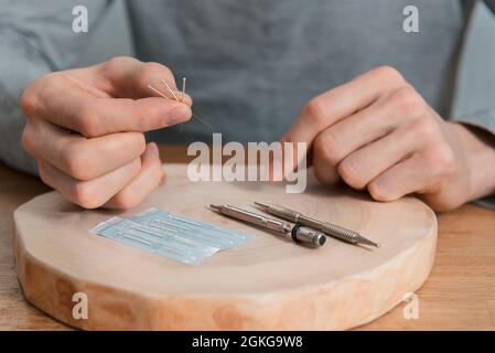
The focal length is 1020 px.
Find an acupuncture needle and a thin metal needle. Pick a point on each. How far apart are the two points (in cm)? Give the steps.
Acupuncture needle: at (167, 235), depth ≈ 60.6 cm
Thin metal needle: at (178, 100), depth ≈ 62.2 cm
Offset in the image plane ≈ 8.1 cm
Depth offset = 62.2 - 60.6 = 1.6 cm
Total distance = √(offset in the image plane² + depth offset²) = √(8.1² + 1.6²) = 8.3 cm
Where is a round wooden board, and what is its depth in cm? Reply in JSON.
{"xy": [226, 274], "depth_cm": 55.2}
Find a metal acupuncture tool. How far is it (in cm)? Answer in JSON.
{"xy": [315, 224], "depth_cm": 61.2}
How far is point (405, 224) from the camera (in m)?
0.63
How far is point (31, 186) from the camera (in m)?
0.78
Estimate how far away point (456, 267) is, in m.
0.64
